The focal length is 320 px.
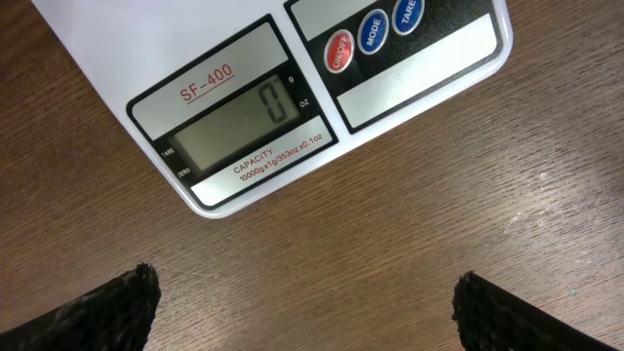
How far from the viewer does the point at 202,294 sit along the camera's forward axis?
175 mm

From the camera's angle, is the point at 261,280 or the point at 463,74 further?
the point at 261,280

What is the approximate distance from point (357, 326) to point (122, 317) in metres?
0.134

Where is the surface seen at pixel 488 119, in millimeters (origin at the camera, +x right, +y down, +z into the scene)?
(82, -26, 147)

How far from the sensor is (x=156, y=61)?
11.9cm

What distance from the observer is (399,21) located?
4.65 inches

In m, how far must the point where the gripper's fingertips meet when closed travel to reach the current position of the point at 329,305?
0.091

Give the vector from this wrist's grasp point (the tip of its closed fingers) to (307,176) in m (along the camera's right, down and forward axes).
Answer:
(-0.002, -0.033, 0.060)

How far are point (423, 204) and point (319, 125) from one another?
69 mm

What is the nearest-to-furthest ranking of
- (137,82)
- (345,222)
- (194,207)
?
1. (137,82)
2. (194,207)
3. (345,222)

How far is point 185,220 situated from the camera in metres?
0.163

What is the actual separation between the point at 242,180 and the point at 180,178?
2.6 centimetres

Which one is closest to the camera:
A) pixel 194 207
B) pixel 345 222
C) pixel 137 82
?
pixel 137 82

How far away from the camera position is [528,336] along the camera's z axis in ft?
0.223

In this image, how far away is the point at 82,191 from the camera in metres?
0.159

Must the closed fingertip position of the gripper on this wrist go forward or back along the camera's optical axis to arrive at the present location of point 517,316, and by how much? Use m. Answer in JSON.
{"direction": "back", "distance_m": 0.024}

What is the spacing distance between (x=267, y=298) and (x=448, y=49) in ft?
0.495

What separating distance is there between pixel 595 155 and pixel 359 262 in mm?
126

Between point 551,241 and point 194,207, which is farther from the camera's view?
point 551,241

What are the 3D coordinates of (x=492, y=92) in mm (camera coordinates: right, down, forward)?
(82, -38, 143)

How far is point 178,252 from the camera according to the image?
0.551 feet

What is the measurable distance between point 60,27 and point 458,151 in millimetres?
172

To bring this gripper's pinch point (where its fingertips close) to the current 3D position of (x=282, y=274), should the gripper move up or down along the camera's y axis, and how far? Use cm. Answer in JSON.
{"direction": "down", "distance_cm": 2.0}

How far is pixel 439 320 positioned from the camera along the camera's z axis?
17.9 cm

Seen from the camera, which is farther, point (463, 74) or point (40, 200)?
point (40, 200)

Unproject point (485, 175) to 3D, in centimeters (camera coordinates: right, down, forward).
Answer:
(8.5, -0.1, 15.5)

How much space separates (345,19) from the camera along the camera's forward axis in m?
0.117
